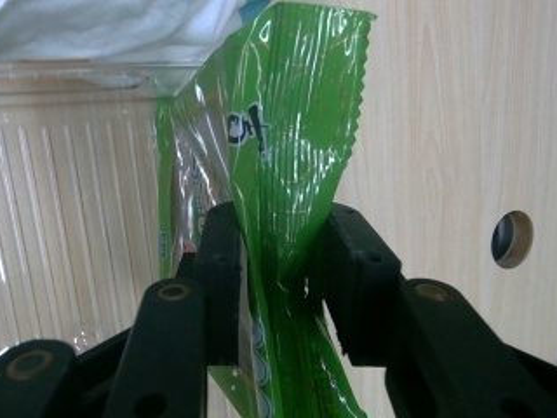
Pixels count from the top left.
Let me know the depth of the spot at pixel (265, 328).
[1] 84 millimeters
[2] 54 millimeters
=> 1
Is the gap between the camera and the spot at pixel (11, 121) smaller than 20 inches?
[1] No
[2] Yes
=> 2
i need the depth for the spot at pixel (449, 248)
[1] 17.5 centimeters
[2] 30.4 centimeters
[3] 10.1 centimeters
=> 2
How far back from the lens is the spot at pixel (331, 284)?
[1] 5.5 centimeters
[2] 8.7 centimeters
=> 2
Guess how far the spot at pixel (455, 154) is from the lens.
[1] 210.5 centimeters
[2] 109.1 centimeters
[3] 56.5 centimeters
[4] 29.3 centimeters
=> 4
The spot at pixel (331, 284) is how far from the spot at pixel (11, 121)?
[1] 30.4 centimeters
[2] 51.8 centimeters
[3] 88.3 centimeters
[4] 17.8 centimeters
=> 4
